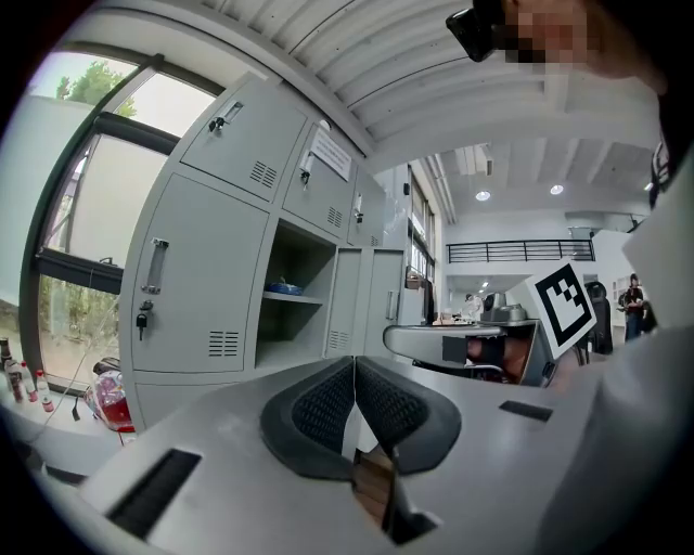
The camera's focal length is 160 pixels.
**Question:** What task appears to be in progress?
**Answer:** A gripper appears to be positioned in front of a grey locker cabinet, possibly to interact with it, although the exact task is unclear.

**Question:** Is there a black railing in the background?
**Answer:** Yes, there is.

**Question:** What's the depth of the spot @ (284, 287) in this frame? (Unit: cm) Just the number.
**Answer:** 50.5

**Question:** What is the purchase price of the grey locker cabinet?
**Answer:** The price of the cabinet cannot be determined from the photo.

